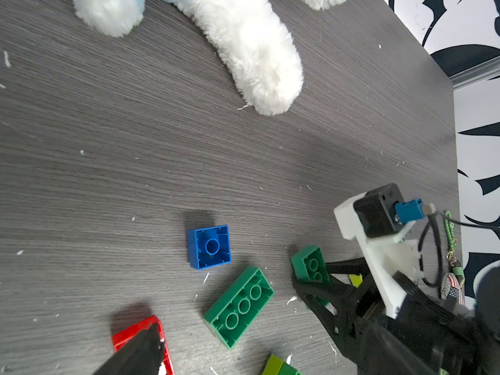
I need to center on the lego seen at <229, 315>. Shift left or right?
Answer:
That's left.
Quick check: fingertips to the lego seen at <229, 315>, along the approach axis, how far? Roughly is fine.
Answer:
The lego seen at <229, 315>: 0.09 m.
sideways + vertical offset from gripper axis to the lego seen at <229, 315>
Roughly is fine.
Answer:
Go 0.02 m to the left and 0.10 m down.
